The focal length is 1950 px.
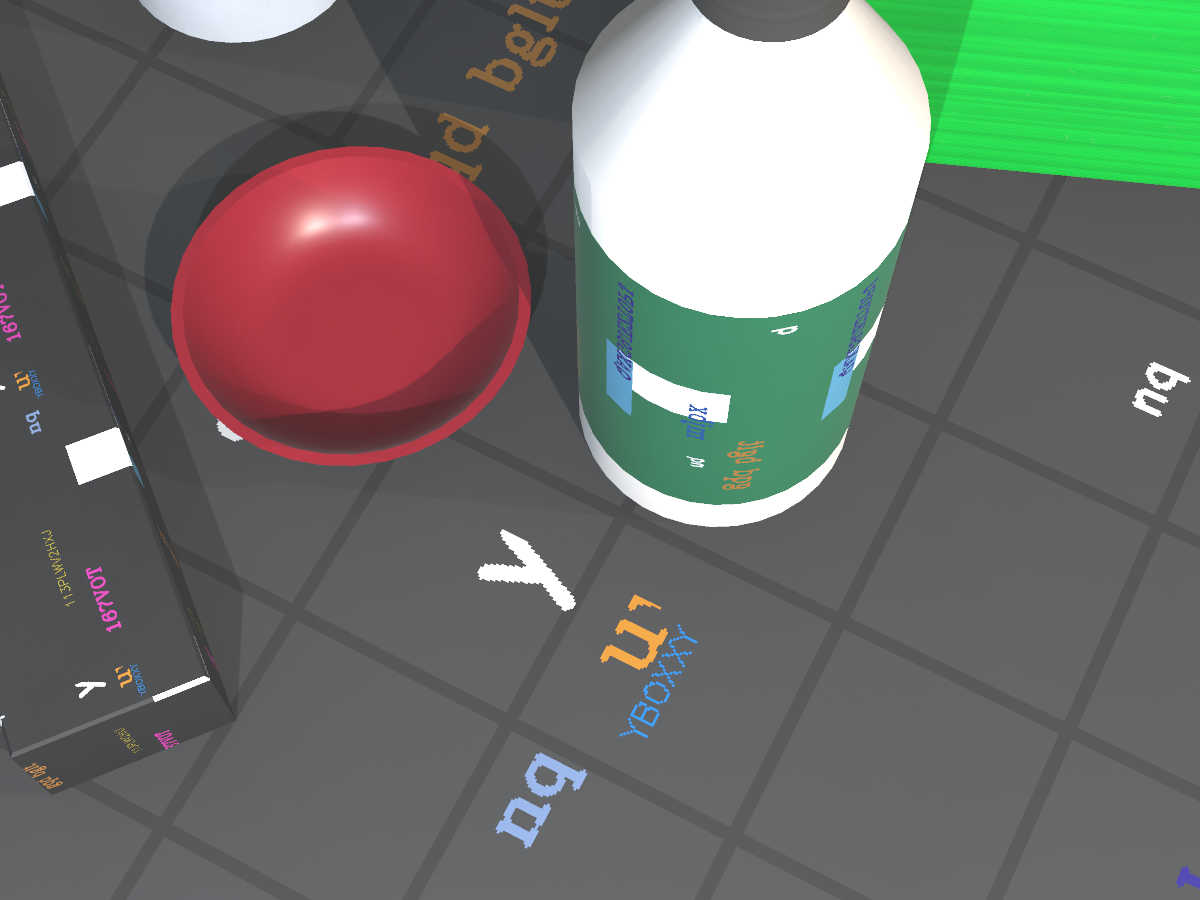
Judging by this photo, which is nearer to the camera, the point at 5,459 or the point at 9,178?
the point at 5,459

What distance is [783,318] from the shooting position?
382 millimetres

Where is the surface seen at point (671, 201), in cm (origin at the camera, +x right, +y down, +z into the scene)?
(1.3, -4.6, 35.9)

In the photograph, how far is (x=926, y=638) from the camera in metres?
0.47

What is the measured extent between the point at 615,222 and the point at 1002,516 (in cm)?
16.2

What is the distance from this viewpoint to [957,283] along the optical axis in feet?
1.68

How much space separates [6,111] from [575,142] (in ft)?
0.64

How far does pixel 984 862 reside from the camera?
452mm

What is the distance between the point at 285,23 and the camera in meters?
0.54

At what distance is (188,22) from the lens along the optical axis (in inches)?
21.13

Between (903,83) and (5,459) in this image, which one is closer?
(903,83)

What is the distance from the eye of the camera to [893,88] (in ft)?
1.18

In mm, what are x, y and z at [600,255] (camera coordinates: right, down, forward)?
(0, -39, 390)

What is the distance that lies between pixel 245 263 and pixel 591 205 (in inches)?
6.02

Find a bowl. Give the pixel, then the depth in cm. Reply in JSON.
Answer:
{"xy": [351, 306], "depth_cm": 50.5}

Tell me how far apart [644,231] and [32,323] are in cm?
17.7

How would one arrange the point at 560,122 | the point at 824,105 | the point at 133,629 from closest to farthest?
1. the point at 824,105
2. the point at 133,629
3. the point at 560,122

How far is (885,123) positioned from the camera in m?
0.36
